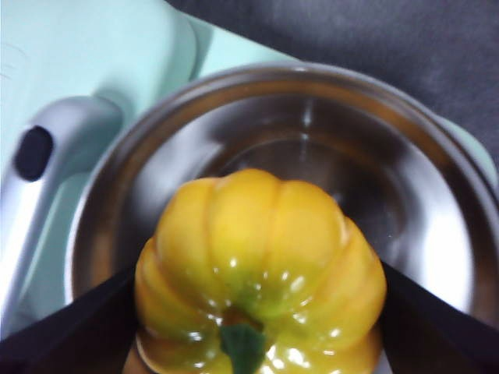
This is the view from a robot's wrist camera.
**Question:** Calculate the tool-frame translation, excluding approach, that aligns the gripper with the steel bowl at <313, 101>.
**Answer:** It's 2.3 cm right and 5.2 cm up.

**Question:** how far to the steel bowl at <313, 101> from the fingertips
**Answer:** About 7.3 cm from the steel bowl at <313, 101>.

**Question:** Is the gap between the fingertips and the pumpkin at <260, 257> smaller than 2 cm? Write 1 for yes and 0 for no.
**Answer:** 0

